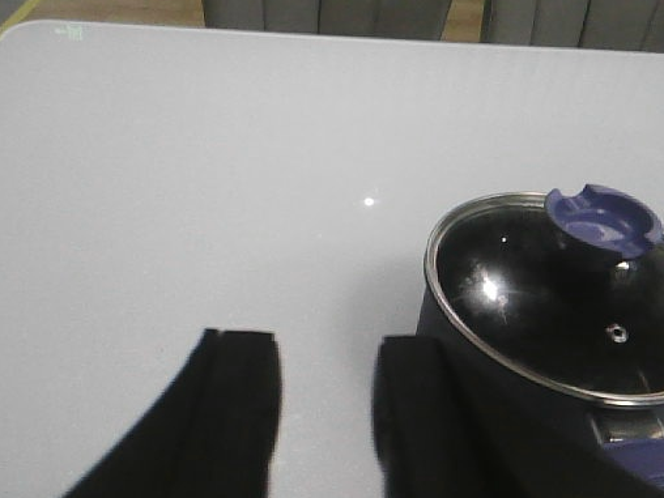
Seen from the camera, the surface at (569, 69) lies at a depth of 0.811 meters.
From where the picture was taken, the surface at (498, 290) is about 0.363 meters away.
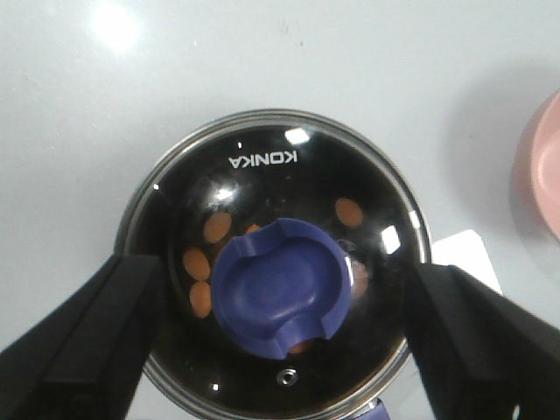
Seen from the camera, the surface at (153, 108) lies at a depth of 0.319 meters.
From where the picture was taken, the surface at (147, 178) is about 0.227 meters away.
